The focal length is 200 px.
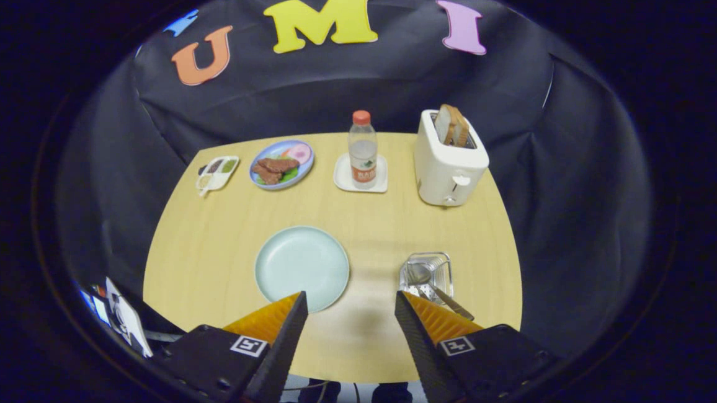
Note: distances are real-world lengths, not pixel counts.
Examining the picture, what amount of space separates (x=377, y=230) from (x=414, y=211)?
0.10 metres

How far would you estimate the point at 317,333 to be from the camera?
29.9 centimetres

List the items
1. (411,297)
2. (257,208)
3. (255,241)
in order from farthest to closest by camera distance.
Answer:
(257,208)
(255,241)
(411,297)

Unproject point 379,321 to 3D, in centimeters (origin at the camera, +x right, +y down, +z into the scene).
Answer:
(4.3, 26.3, 31.7)

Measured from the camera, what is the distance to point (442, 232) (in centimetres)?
42.5

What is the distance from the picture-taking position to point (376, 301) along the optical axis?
343 millimetres

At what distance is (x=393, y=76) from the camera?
0.53m

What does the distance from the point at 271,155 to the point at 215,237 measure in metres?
0.33

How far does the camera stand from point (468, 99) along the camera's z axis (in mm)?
561

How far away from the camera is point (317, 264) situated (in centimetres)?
38.8

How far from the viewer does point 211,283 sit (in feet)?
1.14

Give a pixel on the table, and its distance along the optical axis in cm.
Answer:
(211, 256), 39.3 cm

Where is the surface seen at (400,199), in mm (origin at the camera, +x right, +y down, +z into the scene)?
(105, -7, 486)

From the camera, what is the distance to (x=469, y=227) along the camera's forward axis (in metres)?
0.42

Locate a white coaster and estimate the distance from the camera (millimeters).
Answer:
(343,178), 526 millimeters

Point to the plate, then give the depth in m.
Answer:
(301, 267), 0.383 m

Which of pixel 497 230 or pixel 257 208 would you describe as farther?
pixel 257 208

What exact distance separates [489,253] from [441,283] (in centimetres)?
14.9

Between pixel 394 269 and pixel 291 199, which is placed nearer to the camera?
pixel 394 269

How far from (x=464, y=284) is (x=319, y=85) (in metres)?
0.78
